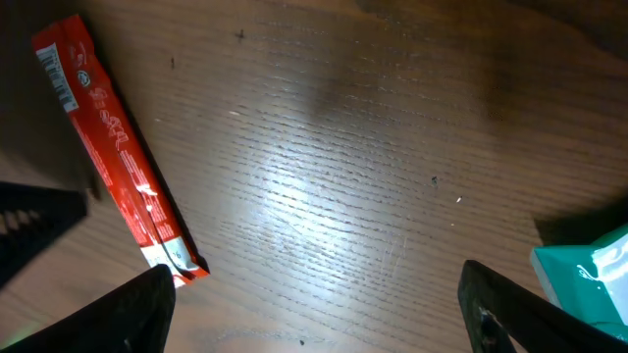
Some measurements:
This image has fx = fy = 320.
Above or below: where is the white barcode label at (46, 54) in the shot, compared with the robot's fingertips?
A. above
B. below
A
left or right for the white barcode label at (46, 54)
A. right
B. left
B
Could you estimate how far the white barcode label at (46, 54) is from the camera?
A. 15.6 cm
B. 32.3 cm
A
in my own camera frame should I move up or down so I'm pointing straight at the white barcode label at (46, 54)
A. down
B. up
B
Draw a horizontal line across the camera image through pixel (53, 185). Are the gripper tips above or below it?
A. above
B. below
B
